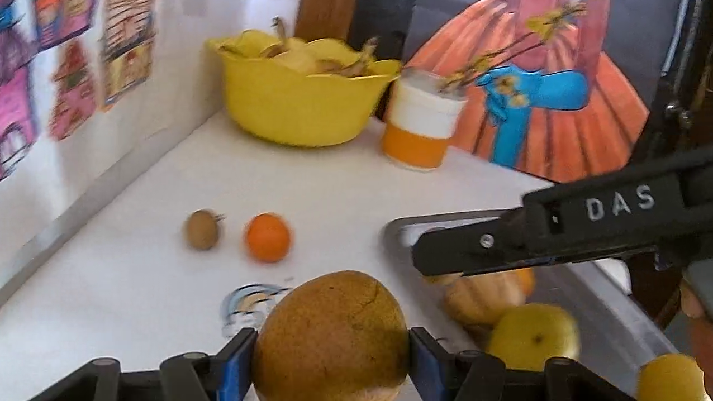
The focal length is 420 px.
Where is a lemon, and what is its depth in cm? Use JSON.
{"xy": [531, 334], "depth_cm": 19.5}
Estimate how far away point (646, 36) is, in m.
0.622
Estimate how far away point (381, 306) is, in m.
0.125
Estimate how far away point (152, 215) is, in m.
0.287
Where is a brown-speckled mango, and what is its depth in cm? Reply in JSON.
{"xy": [333, 347], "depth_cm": 11.5}
